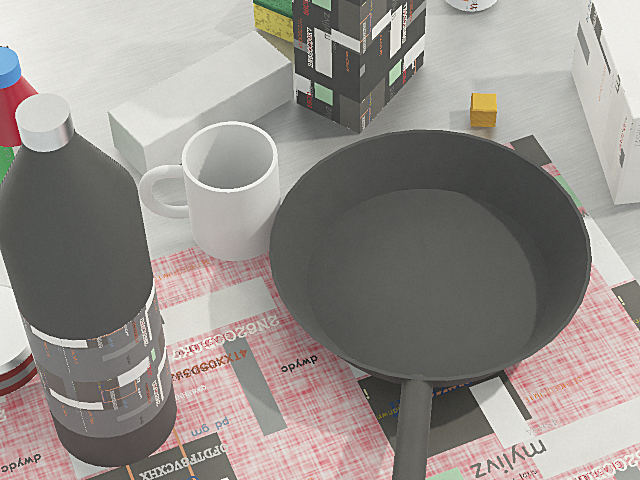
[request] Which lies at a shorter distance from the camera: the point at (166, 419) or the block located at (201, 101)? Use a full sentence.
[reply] In the depth comparison of the point at (166, 419) and the block located at (201, 101), the closer one is the point at (166, 419).
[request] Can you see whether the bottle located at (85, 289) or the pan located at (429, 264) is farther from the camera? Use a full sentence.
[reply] Of the bottle located at (85, 289) and the pan located at (429, 264), the one sitting further away is the pan.
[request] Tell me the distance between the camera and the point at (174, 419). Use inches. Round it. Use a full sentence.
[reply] The point at (174, 419) appears at a camera distance of 40 inches.
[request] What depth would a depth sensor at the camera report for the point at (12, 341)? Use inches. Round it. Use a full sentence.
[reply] The distance from the camera to the point at (12, 341) is 41 inches.
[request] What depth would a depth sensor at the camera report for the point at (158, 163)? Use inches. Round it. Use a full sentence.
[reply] The distance from the camera to the point at (158, 163) is 46 inches.
